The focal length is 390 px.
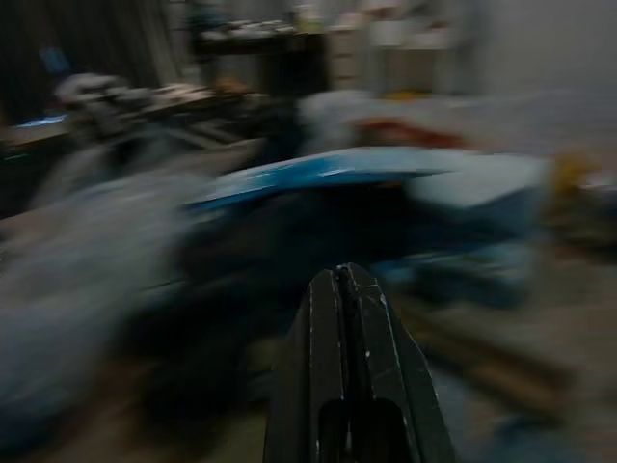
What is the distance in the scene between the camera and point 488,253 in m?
0.276

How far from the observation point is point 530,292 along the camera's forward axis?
10.64 inches

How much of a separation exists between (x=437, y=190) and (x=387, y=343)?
21.9 centimetres

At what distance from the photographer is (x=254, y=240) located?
9.20 inches

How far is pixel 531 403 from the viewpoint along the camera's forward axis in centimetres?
20.2

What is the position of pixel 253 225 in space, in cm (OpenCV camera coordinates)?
(-3.6, -0.3, 23.9)

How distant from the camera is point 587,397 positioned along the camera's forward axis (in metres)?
0.201

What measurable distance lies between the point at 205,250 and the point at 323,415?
6.91 inches

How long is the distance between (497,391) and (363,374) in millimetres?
178

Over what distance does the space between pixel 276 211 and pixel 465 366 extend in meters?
0.142

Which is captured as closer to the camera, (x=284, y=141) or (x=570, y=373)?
(x=570, y=373)

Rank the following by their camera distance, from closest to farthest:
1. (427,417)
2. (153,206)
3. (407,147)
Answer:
1. (427,417)
2. (153,206)
3. (407,147)

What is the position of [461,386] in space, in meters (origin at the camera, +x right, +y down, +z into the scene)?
(0.081, 0.085, 0.216)

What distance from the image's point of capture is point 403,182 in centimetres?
27.5

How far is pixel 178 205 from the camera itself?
264 mm

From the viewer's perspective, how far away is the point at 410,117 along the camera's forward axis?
1.478 feet

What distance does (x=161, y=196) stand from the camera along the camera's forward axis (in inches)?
10.73

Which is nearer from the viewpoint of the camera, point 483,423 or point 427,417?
point 427,417

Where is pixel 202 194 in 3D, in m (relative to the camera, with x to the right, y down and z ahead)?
(-0.075, -0.025, 0.270)

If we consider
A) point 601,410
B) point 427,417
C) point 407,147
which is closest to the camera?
point 427,417

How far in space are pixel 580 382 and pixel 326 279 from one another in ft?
0.626

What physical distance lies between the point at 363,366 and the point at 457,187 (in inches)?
9.10

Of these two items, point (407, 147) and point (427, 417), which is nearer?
point (427, 417)
